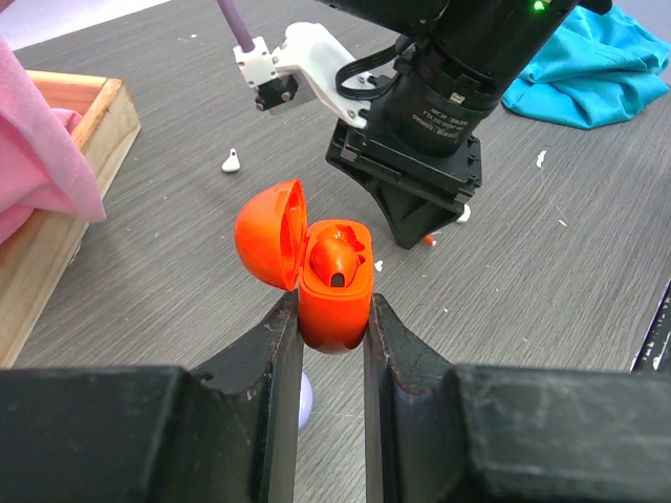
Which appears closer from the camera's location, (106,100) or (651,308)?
(651,308)

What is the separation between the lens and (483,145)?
44.0cm

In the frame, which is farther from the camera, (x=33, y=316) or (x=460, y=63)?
(x=33, y=316)

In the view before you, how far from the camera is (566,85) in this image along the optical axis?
19.04 inches

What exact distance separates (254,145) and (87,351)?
239mm

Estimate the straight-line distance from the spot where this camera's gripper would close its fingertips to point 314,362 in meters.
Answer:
0.146

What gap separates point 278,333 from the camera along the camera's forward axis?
0.332ft

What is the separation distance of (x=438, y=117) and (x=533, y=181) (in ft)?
0.753

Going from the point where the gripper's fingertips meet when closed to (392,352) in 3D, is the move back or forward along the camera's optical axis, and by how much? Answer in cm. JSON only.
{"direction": "back", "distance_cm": 6.0}

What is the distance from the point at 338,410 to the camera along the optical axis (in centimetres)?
26.4

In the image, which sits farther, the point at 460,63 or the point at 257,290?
the point at 257,290

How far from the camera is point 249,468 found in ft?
0.217

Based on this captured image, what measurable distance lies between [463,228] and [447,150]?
0.430 feet

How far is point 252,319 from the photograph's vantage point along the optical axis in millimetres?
298

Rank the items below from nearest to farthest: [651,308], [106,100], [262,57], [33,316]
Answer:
[262,57] < [33,316] < [651,308] < [106,100]

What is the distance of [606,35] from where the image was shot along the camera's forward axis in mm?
501

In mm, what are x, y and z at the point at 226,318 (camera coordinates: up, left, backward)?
(-47, 79, -298)

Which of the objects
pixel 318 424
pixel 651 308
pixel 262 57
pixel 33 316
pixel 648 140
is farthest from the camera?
pixel 648 140

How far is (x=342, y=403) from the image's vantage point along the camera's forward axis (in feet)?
0.875

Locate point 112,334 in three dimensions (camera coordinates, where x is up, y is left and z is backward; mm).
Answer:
(-57, 155, -284)

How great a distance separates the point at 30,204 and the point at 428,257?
27.5cm

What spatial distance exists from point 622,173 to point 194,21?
56.3cm

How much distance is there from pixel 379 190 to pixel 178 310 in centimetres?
16.8

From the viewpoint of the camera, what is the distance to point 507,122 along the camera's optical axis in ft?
1.535

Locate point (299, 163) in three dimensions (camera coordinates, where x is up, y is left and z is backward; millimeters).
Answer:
(87, 35, -401)

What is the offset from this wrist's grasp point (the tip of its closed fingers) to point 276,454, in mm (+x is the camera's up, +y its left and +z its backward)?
(-24, 10, 67)

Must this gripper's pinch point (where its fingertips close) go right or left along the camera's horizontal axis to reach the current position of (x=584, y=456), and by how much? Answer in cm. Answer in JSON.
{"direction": "right", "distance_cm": 2.1}
